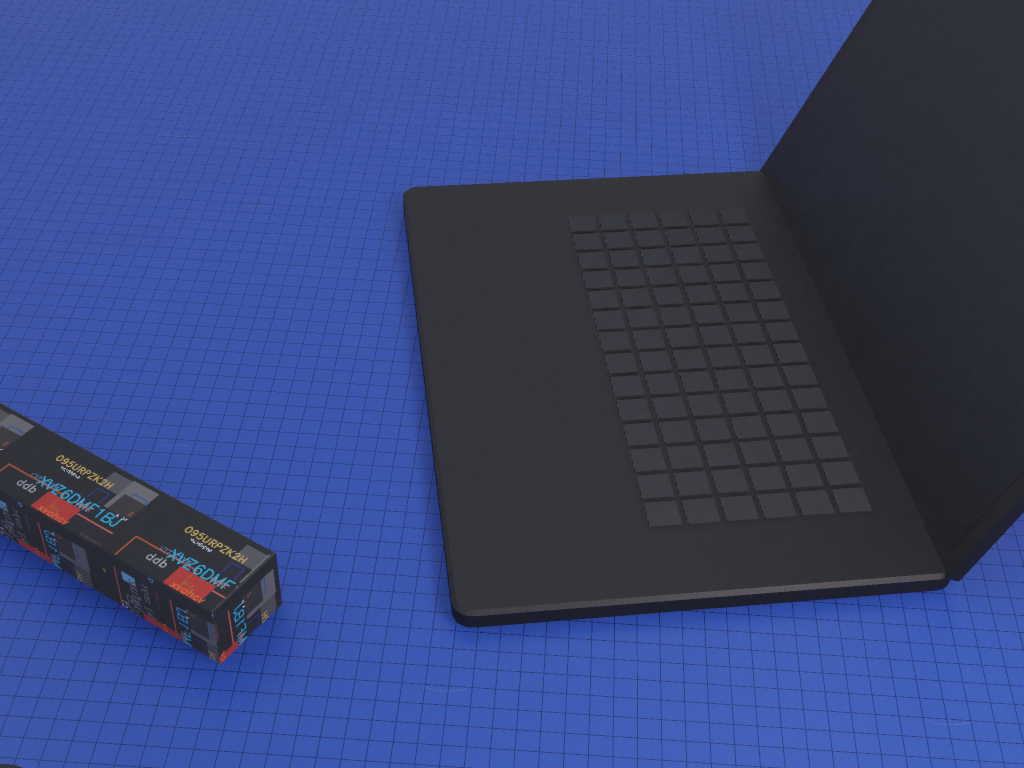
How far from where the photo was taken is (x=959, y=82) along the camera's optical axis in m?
0.780

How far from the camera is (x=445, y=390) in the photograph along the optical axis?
78.1cm

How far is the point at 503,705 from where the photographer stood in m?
0.642

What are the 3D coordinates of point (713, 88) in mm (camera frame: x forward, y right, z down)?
(1054, 145, -212)

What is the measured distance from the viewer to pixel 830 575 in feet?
2.259

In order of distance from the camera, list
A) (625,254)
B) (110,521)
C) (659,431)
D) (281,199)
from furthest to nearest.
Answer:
1. (281,199)
2. (625,254)
3. (659,431)
4. (110,521)

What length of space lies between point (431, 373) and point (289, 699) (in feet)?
0.701

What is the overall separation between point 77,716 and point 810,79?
69.6 centimetres

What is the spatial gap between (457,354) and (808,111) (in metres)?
0.287

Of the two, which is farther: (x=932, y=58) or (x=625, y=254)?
(x=625, y=254)

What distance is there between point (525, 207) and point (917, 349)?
10.67 inches

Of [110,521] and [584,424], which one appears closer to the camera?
[110,521]

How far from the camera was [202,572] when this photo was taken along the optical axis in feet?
2.126

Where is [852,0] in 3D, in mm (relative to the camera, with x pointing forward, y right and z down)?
(1165, 270, -304)

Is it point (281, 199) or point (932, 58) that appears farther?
point (281, 199)

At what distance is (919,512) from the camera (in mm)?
721

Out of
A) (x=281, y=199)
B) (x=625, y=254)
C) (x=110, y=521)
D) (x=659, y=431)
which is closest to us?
(x=110, y=521)

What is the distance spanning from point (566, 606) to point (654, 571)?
47 millimetres

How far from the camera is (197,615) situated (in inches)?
25.21

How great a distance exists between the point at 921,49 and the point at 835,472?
0.254 metres

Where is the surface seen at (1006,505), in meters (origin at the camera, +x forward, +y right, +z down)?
(0.666, 0.224, 0.055)

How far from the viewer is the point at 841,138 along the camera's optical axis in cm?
87.3

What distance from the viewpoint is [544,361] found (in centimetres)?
80.1
